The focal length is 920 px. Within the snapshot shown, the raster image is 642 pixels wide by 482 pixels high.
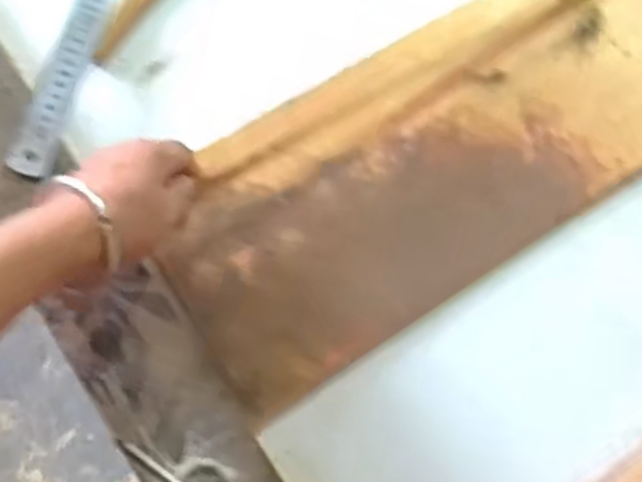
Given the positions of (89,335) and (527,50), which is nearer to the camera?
(89,335)

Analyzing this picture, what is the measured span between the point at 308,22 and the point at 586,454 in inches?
15.98

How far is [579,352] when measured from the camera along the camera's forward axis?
0.69 metres

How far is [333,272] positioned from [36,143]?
0.769ft

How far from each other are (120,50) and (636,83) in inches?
16.04

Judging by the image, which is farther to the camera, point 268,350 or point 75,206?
point 268,350

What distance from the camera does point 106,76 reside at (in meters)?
0.71

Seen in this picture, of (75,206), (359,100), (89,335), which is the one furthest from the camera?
(359,100)

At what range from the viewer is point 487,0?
2.365 ft

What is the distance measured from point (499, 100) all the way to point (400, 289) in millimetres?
170

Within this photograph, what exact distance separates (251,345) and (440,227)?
0.17 meters

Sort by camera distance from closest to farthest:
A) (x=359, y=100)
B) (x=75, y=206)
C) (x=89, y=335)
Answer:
(x=75, y=206) → (x=89, y=335) → (x=359, y=100)

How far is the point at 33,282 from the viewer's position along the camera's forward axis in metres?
0.47

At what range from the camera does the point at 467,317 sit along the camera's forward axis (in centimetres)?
68.2

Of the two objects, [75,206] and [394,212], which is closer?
[75,206]

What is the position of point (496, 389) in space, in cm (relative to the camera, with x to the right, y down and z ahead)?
(12.6, 10.7, 67.9)

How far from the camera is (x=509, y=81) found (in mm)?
726

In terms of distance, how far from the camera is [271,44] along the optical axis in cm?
77.0

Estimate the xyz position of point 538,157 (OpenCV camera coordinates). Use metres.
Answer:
(0.166, -0.064, 0.711)

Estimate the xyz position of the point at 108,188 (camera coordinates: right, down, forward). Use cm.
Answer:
(-12.5, -3.1, 53.2)

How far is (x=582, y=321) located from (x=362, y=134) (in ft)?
0.70

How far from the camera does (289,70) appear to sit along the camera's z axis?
2.543 feet

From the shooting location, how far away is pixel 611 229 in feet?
2.32
